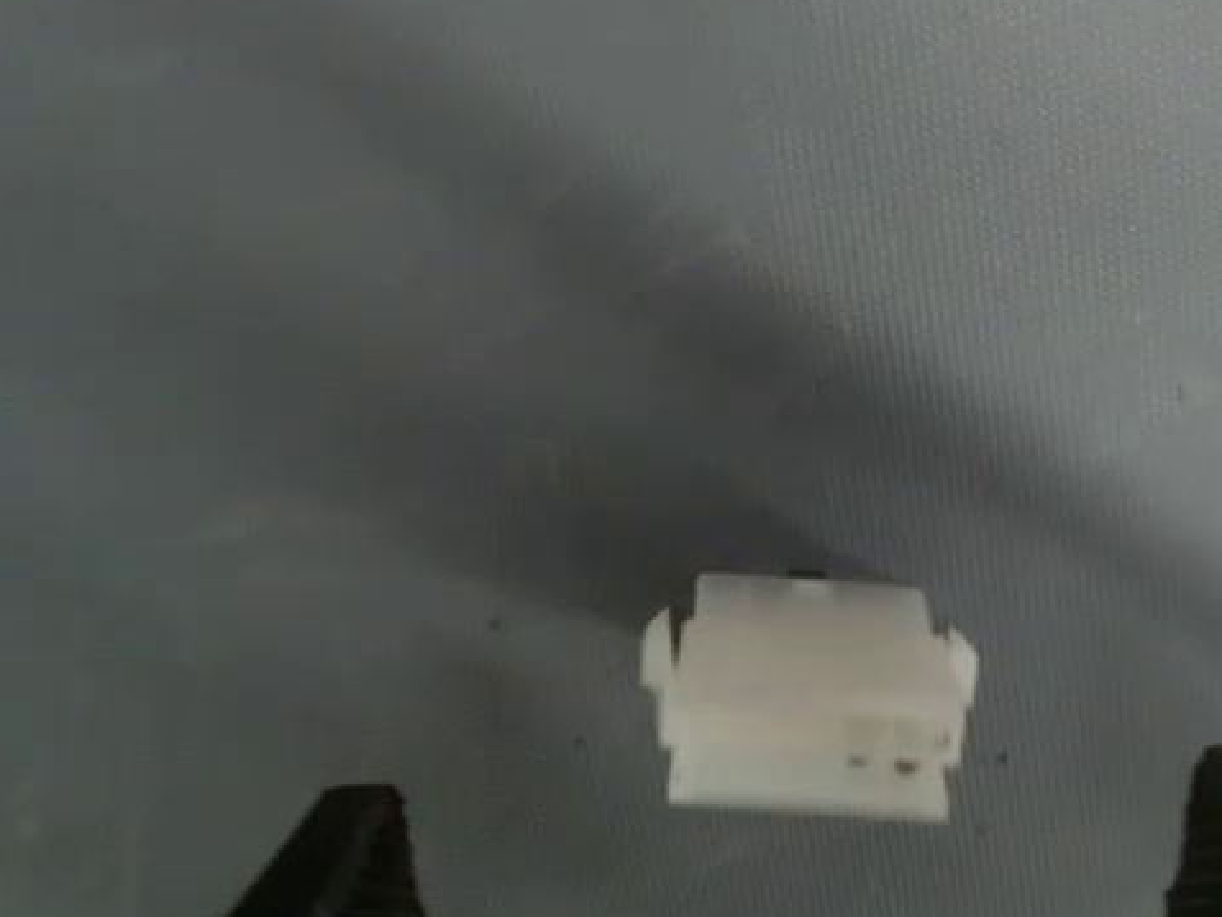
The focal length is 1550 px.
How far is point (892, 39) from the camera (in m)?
0.133
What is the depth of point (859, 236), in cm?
13.9
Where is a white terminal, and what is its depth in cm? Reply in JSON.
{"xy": [810, 700], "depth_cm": 12.9}
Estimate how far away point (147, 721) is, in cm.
15.8
